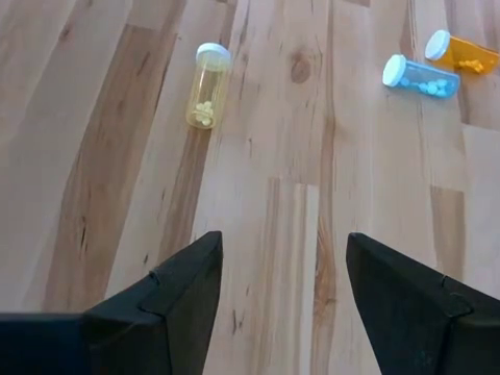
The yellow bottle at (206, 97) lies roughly 190 mm from the fingertips.
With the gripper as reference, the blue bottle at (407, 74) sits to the right.
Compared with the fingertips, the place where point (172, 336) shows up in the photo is lower.
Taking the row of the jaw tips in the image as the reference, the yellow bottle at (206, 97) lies above it.
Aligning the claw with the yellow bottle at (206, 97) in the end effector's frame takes 53 mm left and 34 mm up.
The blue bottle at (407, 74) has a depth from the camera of 291 mm.
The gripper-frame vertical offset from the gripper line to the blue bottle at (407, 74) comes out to 51 mm up.
